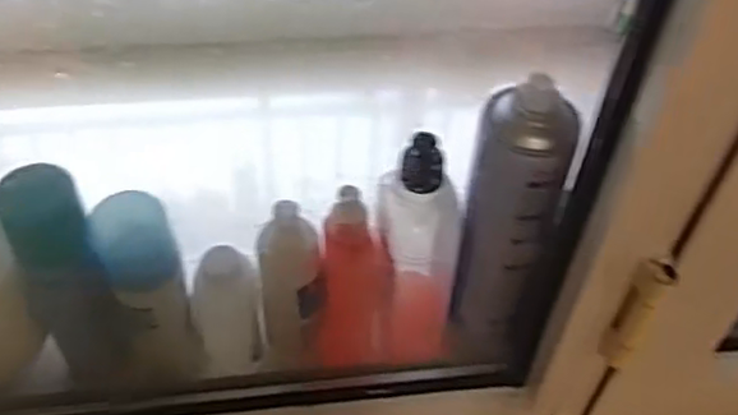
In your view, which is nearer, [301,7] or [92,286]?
[92,286]

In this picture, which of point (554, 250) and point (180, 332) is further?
point (180, 332)

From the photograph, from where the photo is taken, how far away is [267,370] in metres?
0.656

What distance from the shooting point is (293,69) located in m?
2.904

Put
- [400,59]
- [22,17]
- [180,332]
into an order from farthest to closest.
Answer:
[400,59]
[22,17]
[180,332]

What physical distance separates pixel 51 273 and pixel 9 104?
2405 mm

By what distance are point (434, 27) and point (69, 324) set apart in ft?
7.347

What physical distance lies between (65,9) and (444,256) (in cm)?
224.4

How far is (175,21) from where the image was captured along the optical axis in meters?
2.702

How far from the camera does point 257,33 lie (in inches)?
109.27

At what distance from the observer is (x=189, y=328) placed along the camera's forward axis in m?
0.607

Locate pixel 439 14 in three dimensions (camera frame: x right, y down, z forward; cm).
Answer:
(23.3, -63.2, 264.1)

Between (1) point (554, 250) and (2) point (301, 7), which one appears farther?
(2) point (301, 7)

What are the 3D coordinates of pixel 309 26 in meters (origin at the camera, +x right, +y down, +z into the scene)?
(-0.202, -0.618, 2.754)

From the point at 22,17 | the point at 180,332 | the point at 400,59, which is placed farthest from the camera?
the point at 400,59

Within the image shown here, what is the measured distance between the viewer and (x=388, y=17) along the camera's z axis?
266.6 centimetres

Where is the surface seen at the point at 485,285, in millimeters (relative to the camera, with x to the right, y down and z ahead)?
(85, 57, 586)

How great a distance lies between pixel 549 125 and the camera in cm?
49.1

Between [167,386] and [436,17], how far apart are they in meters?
2.170

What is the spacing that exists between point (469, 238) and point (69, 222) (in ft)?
0.878

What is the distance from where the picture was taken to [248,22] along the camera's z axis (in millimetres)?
2736

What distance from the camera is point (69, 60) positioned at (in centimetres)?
271.0

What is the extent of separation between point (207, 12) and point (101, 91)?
47.8cm
